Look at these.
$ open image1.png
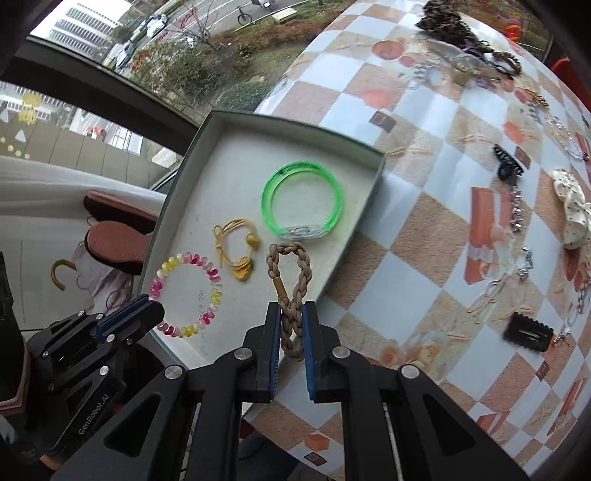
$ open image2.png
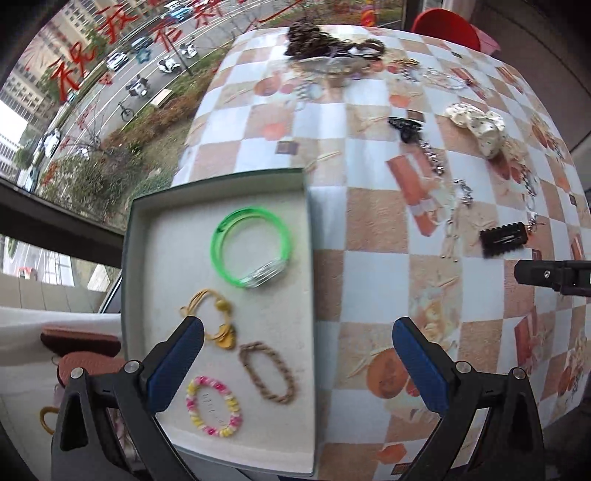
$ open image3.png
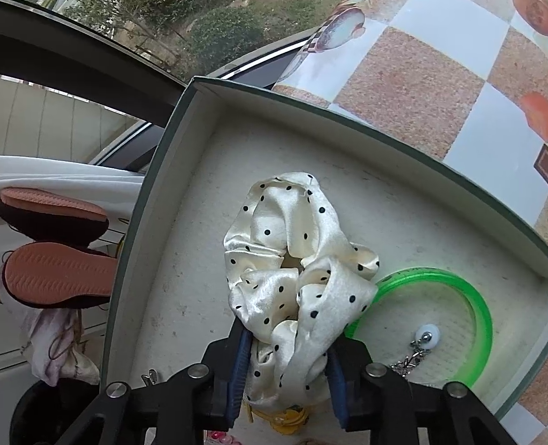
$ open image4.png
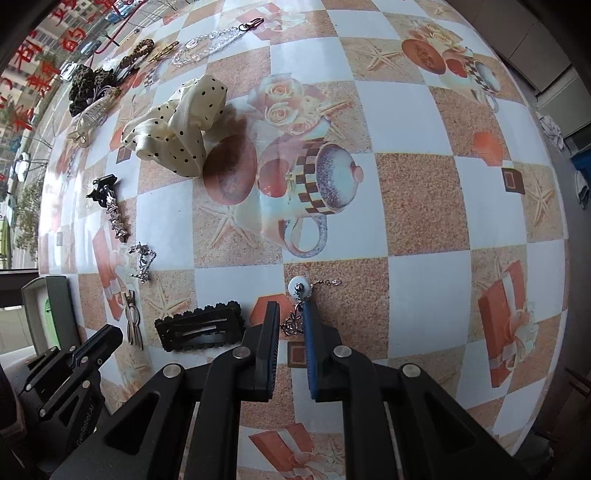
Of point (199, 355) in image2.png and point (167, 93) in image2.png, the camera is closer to point (199, 355) in image2.png.
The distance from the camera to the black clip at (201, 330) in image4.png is six inches.
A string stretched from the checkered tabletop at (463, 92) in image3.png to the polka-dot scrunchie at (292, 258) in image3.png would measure five inches.
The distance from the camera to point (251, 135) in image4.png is six inches.
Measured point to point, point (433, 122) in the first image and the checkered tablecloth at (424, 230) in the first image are five inches apart.
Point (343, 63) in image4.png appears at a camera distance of five inches.
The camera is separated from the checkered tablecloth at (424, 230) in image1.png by seven inches.
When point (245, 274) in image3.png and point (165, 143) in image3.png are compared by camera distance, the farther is point (165, 143) in image3.png.
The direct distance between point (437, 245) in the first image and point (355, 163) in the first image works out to four inches.
